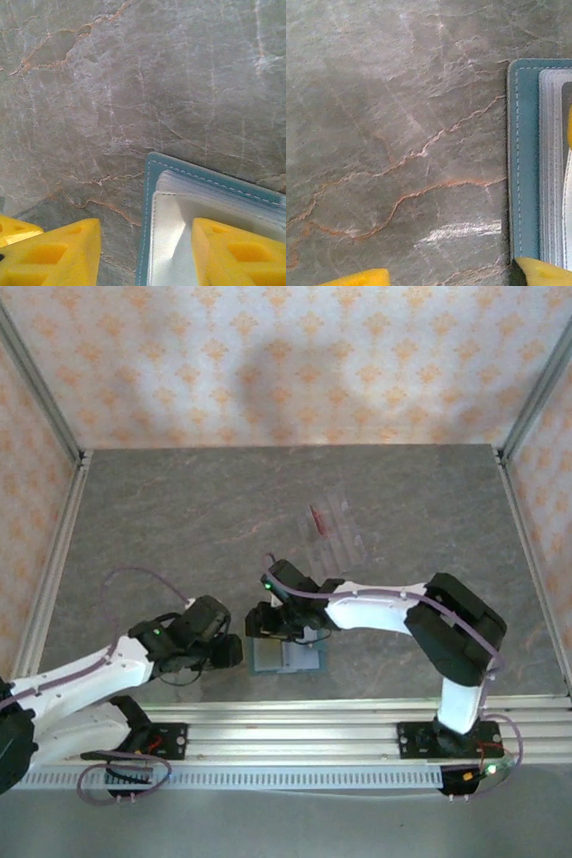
How far is the teal cover located at (522, 158) from the fingertips, broken down into sideways, up-down and forward-back? In centimeters, please. Positive means right and up and forward.
=> 3.1, 1.4, 5.2
